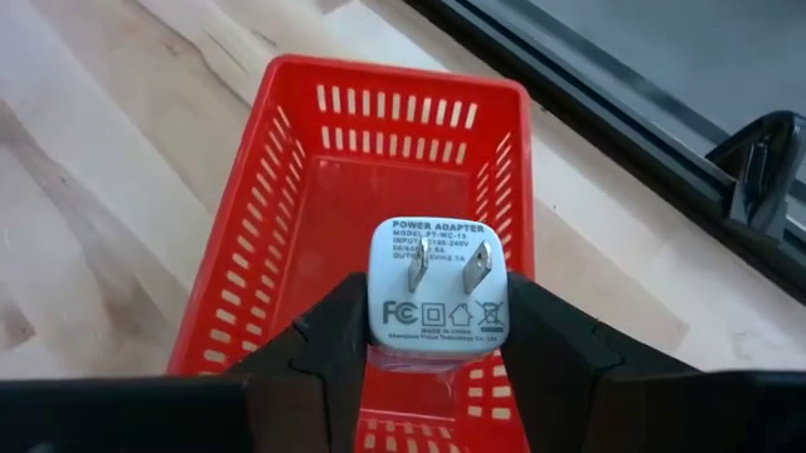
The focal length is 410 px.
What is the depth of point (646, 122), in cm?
22.3
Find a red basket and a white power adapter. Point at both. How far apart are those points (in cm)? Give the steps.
Red basket: pixel (315, 189), depth ≈ 21.2 cm
White power adapter: pixel (435, 283), depth ≈ 9.3 cm
Difference across the image ≈ 6.1 cm
Depth difference = 21.2 − 9.3 = 11.9 cm
Straight-line distance = √(difference across the image² + depth difference²) = √(6.1² + 11.9²) = 13.4 cm
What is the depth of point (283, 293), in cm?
19.1
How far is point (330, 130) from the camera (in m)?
0.20
